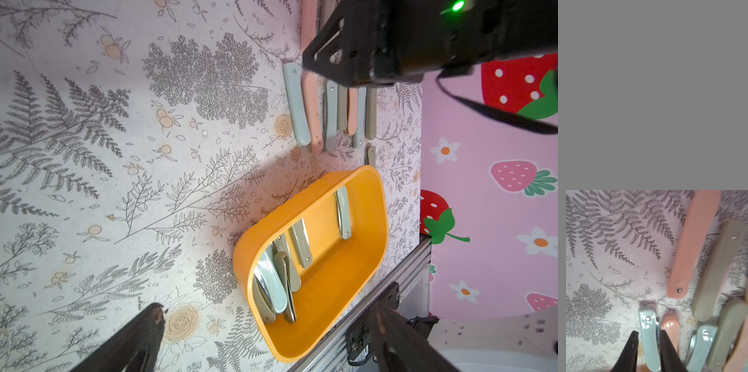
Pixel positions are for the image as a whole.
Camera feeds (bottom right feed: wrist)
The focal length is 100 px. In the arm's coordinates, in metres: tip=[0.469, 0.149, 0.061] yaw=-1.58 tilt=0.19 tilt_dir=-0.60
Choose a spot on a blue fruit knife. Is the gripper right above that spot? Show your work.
Blue fruit knife: pixel (649, 345)
Where the gripper would land: (646, 321)
Error right in the picture ≈ 0.004 m
Error up in the picture ≈ -0.032 m
Picture right, in the arm's axes = (cos(yaw), sin(yaw)) = (cos(-1.58), sin(-1.58)) = (-0.009, -1.000)
Picture up, in the arm's axes = (-sin(yaw), cos(yaw)) = (1.000, -0.009)
Move = error right * picture right + error up * picture up = 0.004 * (-0.009, -1.000) + (-0.032) * (1.000, -0.009) = (-0.032, -0.004) m
Goal = tip + move = (0.469, 0.149) + (-0.032, -0.004) = (0.437, 0.145) m
Distance to move = sqrt((-0.032)^2 + (-0.004)^2) = 0.032 m
Lined up (within 0.02 m)? 0.032 >= 0.02, so no
